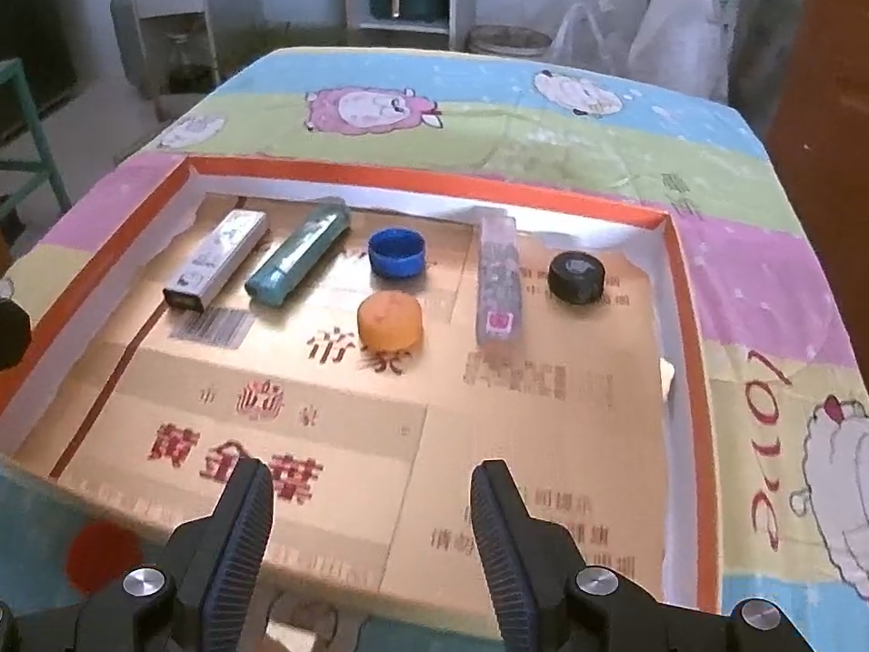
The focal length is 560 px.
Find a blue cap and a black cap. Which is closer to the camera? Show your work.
Blue cap: pixel (398, 253), depth: about 30.2 cm
Black cap: pixel (575, 274), depth: about 26.8 cm
Compare the depths: 26.8 < 30.2
Closer to the camera: black cap
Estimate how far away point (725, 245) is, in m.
0.31
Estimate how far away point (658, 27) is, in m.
1.14
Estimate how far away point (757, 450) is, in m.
0.21
